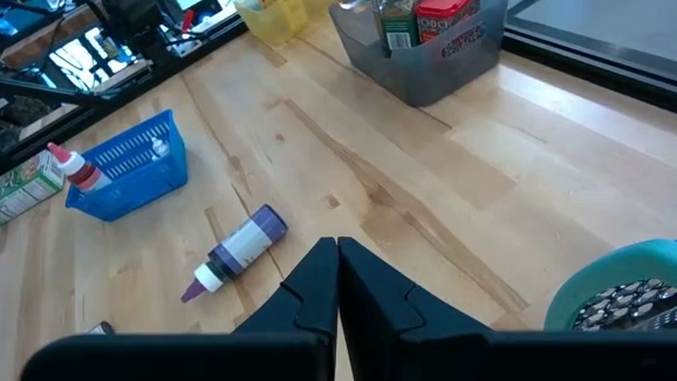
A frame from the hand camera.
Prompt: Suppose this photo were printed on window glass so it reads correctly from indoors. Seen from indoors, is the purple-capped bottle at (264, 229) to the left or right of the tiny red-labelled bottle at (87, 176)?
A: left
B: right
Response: B

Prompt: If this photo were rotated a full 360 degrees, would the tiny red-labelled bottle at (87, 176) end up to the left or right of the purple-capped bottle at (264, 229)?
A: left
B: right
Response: A

